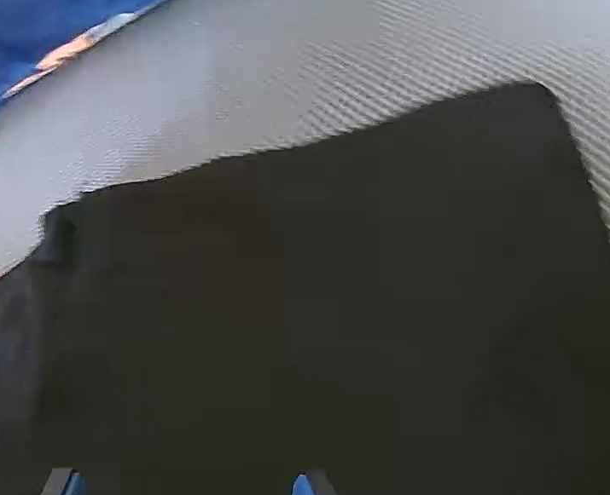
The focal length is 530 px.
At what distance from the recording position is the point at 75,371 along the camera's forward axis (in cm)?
23.4

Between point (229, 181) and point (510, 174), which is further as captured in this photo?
point (229, 181)

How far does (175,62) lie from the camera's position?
369mm

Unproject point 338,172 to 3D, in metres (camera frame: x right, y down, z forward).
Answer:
(0.015, -0.033, 0.233)

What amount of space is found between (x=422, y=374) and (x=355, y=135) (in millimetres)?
119

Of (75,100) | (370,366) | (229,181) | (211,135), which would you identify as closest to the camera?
(370,366)

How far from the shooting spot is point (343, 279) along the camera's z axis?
0.666 feet

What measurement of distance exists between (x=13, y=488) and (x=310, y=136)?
235 millimetres

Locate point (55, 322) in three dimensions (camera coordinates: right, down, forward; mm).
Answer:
(-134, 38, 259)

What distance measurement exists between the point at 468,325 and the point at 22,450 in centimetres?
21.8

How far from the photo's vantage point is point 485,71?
0.243 m

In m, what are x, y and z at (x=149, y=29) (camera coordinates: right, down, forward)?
(-0.125, -0.198, 0.423)

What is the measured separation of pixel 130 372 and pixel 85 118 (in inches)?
9.94

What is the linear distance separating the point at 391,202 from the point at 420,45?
4.51 inches

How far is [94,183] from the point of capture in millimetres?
333

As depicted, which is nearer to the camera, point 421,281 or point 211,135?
point 421,281

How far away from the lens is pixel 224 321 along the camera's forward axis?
0.704 ft

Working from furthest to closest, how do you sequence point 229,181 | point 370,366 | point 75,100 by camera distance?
point 75,100
point 229,181
point 370,366

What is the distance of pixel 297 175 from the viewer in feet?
0.793

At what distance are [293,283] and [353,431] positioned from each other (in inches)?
2.63

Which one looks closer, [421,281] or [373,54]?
[421,281]

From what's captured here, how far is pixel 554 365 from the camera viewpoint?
6.09 inches

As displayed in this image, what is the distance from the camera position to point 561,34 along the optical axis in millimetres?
237
